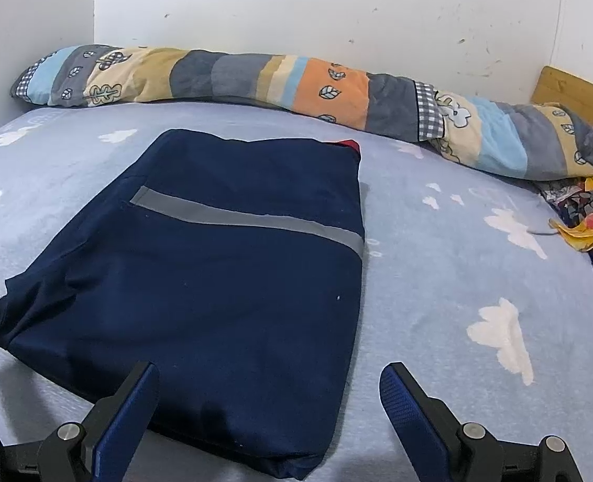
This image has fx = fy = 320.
Distance from camera to the light blue bed at [444, 254] minus distance to pixel [270, 446]: what is it? In inches, please. Leave out the unit. -> 8.9
Determine whether the long patchwork bolster at [287, 91] or the navy garment at [208, 275] is closer to the camera. -> navy garment
pixel [506, 113] further than 20 inches from cam -> Yes.
